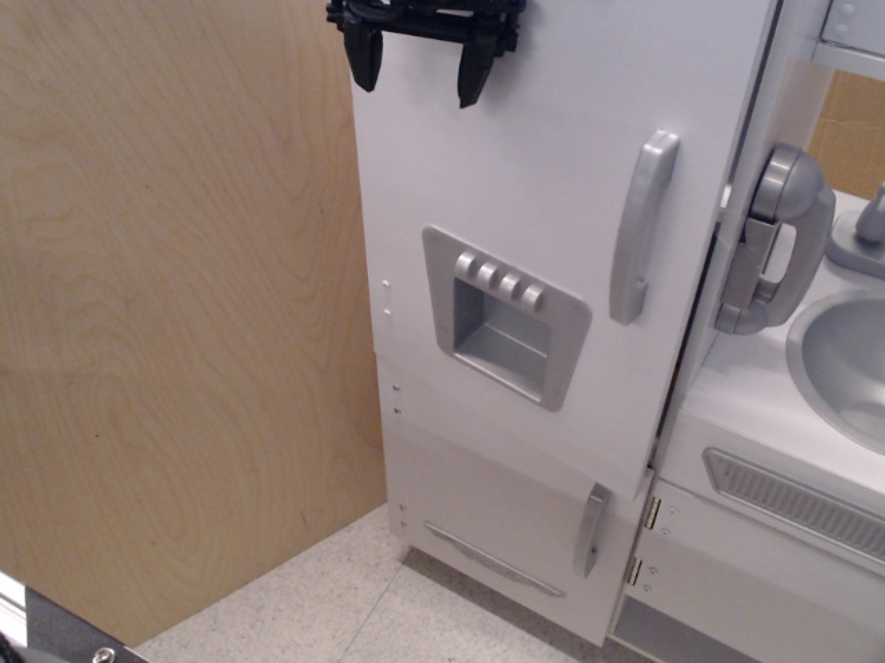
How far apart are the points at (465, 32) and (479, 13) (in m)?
0.019
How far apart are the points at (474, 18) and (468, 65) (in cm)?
2.4
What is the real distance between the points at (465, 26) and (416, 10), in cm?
3.3
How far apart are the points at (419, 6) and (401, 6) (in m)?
0.009
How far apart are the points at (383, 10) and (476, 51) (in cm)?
5.4
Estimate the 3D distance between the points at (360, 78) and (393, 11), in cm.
4.3
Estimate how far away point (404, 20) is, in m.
0.442
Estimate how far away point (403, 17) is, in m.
0.443
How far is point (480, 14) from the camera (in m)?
0.426
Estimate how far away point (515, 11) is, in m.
0.426
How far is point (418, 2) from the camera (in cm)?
42.0
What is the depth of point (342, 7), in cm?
44.2
